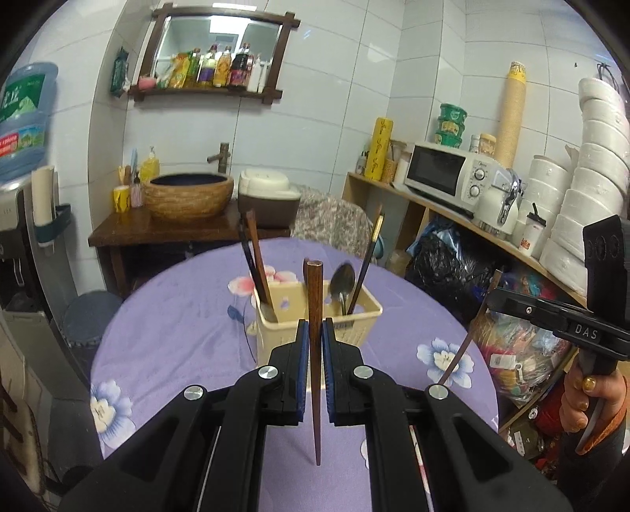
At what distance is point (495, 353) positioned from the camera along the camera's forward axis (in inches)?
22.26

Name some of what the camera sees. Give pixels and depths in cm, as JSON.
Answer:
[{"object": "round table", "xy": [177, 334], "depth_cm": 35.6}, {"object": "woven-look basin", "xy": [189, 194], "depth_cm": 70.9}, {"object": "dark wooden chopstick", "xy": [315, 355], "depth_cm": 11.8}, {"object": "metal spoon", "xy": [341, 281], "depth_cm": 30.8}, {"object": "cream plastic holder", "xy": [280, 335], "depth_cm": 23.7}]

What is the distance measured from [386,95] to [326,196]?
90.1 cm

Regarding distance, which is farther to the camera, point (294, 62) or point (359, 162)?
point (359, 162)

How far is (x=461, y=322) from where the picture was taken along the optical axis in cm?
81.8

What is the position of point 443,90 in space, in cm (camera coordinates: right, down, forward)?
(70.2, -96.1, 93.5)

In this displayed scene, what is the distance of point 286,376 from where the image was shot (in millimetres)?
78

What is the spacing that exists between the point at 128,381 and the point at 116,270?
660 mm

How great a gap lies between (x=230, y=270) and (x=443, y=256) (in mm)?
726

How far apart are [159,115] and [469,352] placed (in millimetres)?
1468

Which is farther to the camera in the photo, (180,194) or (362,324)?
(180,194)

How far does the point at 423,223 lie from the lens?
3.078 feet

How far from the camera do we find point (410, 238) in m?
1.284

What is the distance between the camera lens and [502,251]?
0.702 meters

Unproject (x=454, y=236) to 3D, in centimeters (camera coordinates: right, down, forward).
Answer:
(55.0, -11.0, 84.5)

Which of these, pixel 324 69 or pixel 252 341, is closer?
pixel 252 341

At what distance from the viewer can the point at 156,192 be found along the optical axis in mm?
673

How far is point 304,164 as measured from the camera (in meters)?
1.267
